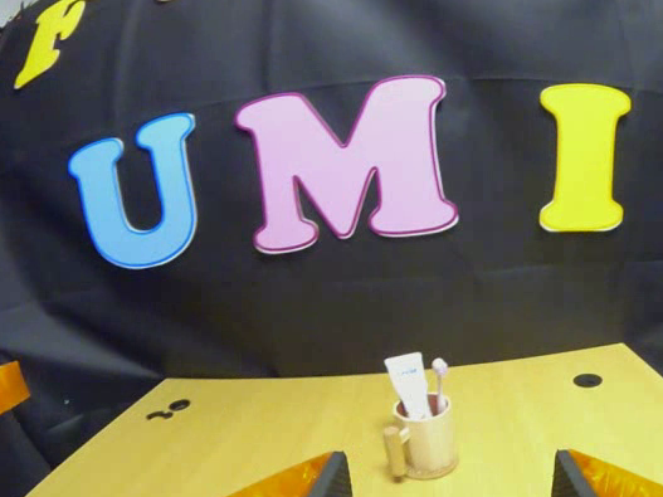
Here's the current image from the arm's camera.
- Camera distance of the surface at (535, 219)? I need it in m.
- 0.659m
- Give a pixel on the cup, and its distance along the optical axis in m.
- (428, 438), 0.464m
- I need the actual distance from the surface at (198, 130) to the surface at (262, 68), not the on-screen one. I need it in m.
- 0.170m
